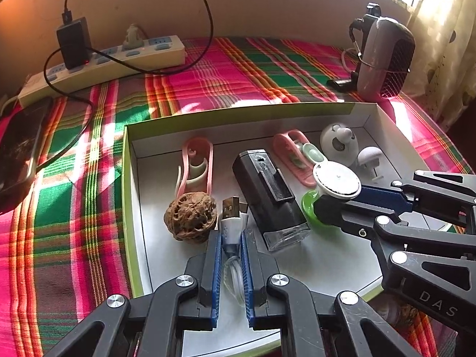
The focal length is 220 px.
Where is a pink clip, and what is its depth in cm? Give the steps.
Position in the image: (285, 146)
Edges: (288, 131), (298, 179)
Size in pixels = √((298 - 288)² + (179 - 131)²) = 49 px
True size ≈ 3.8 cm
Depth = focal length · true size / size in pixels = 220 · 3.8 / 49 = 17.1 cm
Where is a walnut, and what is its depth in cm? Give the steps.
Position in the image: (190, 217)
Edges: (163, 217), (216, 217)
Size in pixels = 216 - 163 = 53 px
True size ≈ 2.9 cm
Depth = focal length · true size / size in pixels = 220 · 2.9 / 53 = 12.0 cm
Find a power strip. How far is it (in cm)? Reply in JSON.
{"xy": [157, 52], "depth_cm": 24.7}
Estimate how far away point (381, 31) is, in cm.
18.6
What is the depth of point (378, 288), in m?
0.094
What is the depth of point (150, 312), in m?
0.060
